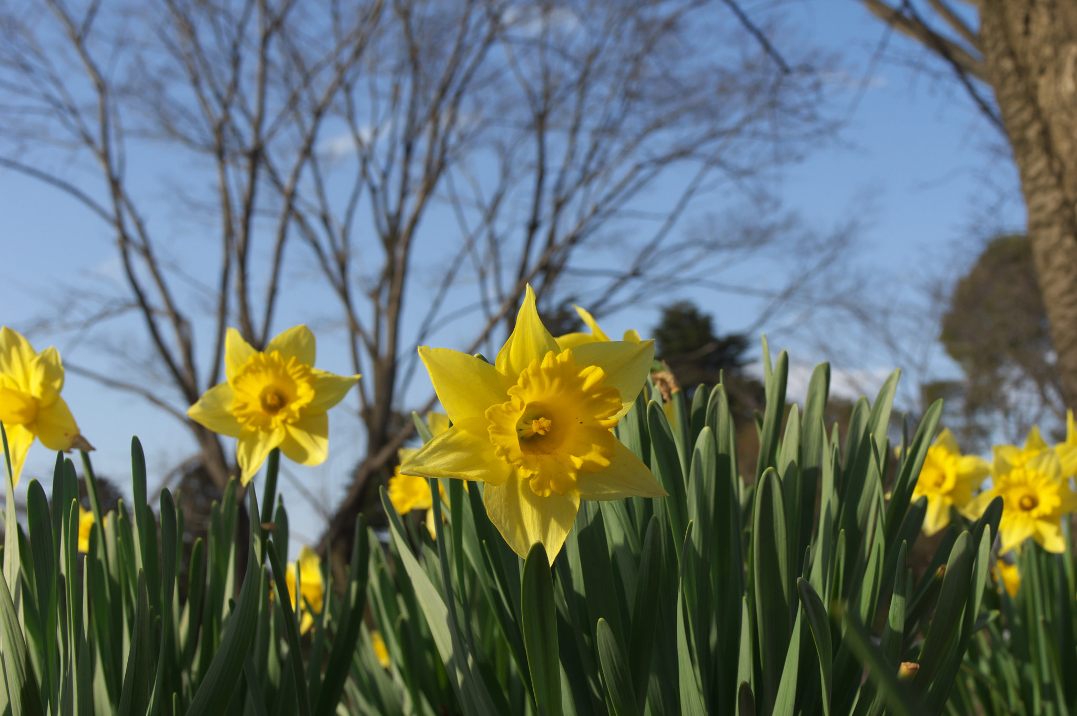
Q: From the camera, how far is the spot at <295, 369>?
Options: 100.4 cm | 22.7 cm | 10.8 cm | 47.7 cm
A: 47.7 cm
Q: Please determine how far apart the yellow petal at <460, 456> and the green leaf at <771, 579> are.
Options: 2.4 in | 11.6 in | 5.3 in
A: 5.3 in
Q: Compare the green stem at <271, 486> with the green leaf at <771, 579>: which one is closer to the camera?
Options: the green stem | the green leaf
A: the green leaf
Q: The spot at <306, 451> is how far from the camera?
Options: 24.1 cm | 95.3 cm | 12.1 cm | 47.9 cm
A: 47.9 cm
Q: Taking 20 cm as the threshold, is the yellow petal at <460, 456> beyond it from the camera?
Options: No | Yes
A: Yes
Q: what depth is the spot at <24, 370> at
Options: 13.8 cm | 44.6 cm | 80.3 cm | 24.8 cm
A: 44.6 cm
